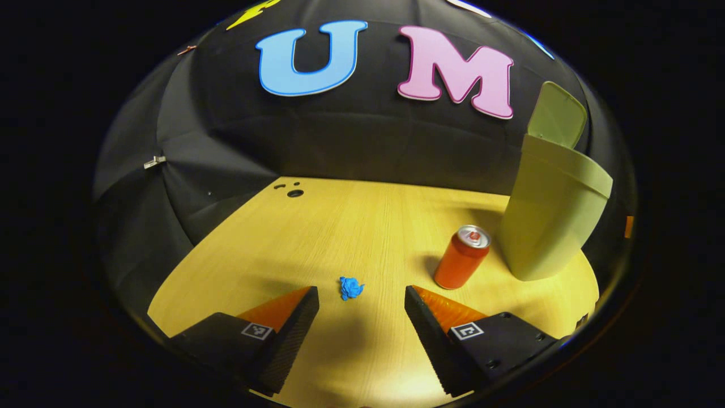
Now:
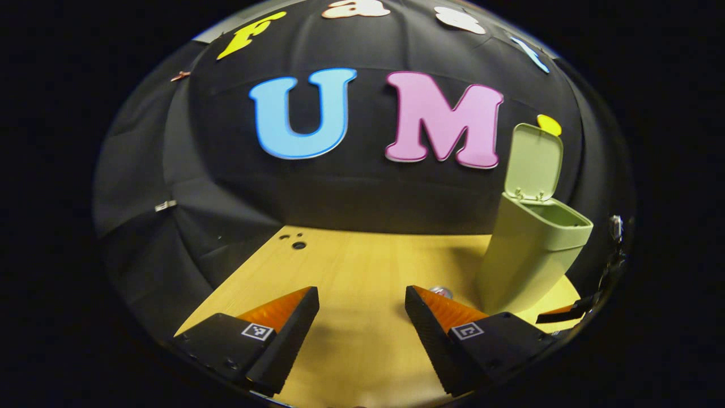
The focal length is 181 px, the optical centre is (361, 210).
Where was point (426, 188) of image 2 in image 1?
[441, 133]
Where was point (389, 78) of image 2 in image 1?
[402, 30]
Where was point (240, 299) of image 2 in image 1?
[223, 257]
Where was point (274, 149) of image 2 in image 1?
[275, 89]
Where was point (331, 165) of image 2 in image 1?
[338, 102]
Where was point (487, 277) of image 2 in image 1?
[514, 229]
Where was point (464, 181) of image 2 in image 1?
[480, 128]
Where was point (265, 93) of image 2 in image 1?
[272, 42]
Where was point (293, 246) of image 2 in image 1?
[289, 194]
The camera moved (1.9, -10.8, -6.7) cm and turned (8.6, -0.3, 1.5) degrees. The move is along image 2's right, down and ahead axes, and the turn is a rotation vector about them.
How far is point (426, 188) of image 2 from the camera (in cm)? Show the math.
Match in image 1: (441, 133)
Lens distortion: too large to triangulate
Estimated depth ≈ 53.2 cm
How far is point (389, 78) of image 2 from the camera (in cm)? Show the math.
Match in image 1: (402, 30)
Lens distortion: too large to triangulate
Estimated depth ≈ 36.6 cm
